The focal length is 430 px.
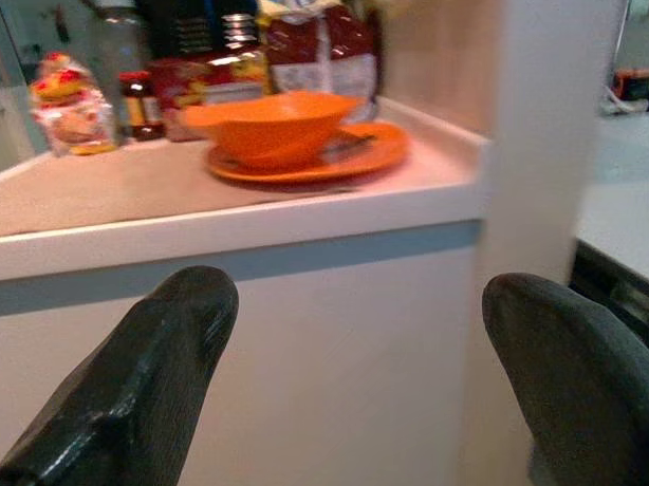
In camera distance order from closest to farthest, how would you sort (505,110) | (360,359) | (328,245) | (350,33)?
(505,110)
(328,245)
(360,359)
(350,33)

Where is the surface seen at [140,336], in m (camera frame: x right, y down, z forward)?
(-0.029, 0.015, 0.067)

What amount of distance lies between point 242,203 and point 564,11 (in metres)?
0.287

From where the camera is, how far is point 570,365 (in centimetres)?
7.0

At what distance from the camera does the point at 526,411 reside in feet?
0.285

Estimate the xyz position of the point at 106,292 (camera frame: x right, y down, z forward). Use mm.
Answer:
(-200, 45, 393)

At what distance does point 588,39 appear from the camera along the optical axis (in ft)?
1.054

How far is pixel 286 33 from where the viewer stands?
2.088 feet

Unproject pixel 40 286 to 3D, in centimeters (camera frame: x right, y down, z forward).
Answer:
(-25.5, 3.9, 38.5)

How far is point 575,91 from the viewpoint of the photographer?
0.338 m

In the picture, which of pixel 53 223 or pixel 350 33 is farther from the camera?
pixel 350 33

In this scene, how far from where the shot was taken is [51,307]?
0.395 metres

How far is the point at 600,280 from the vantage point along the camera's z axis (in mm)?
411

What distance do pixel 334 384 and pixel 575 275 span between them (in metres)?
0.278

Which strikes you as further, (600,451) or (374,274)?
(374,274)

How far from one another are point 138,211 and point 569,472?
38.1 cm

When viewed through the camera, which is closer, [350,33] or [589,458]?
[589,458]

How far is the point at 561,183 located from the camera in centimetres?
37.5

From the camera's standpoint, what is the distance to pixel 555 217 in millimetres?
390

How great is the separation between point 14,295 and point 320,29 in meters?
0.513

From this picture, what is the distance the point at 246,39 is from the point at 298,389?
2.118 feet

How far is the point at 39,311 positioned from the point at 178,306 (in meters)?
0.402

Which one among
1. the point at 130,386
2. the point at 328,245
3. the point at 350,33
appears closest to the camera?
the point at 130,386
